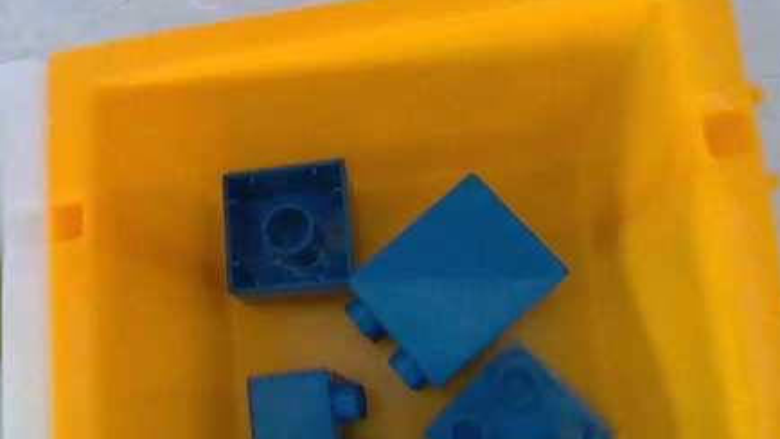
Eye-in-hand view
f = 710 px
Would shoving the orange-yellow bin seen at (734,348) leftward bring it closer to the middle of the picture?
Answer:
Yes
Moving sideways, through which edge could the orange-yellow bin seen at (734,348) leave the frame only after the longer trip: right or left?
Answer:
Left
